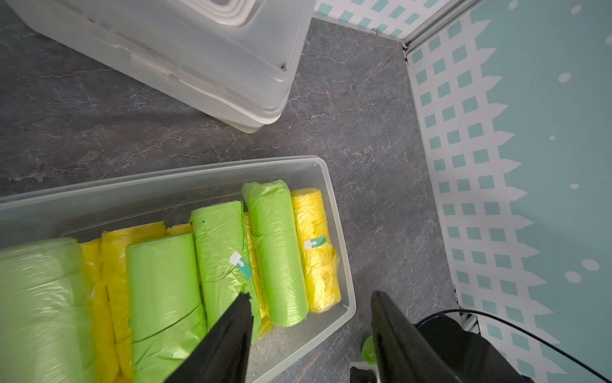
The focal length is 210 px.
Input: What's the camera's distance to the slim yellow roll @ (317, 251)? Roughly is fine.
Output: 0.26 m
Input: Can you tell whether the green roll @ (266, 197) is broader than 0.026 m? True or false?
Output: true
